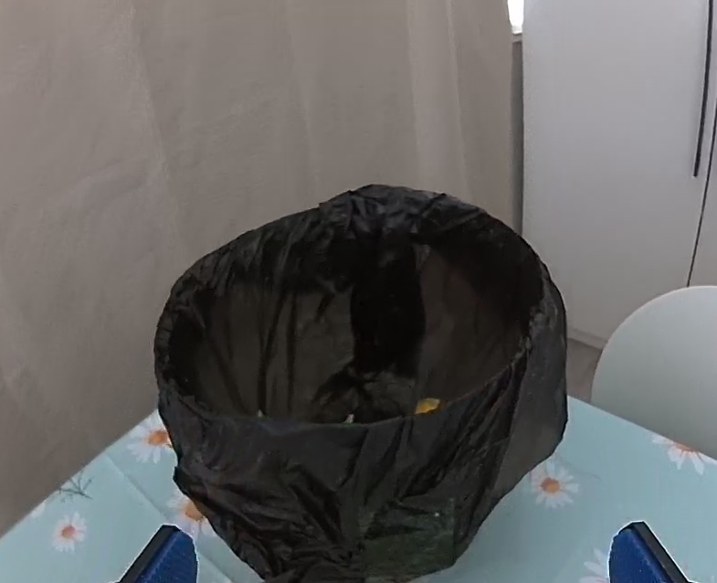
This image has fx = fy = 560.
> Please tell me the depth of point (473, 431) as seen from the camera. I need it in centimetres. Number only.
24.8
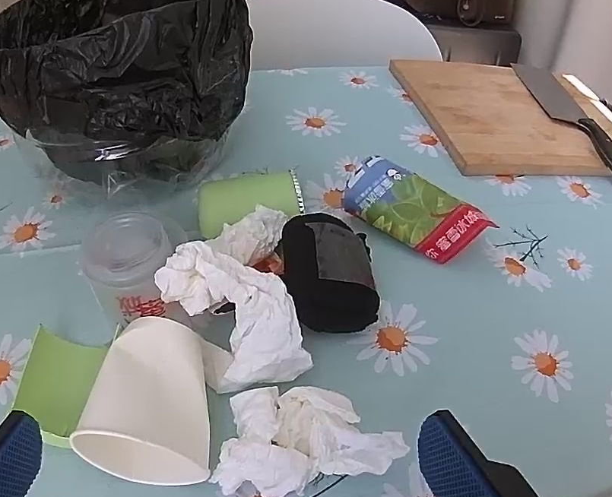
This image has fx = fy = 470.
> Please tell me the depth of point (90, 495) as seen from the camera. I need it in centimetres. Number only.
24.4
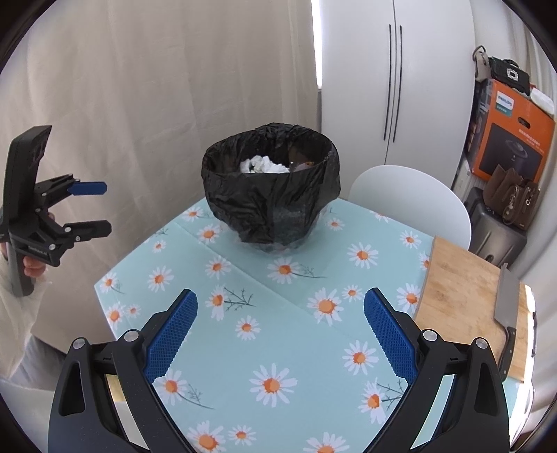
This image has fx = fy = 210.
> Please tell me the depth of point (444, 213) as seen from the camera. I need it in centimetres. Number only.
44.1
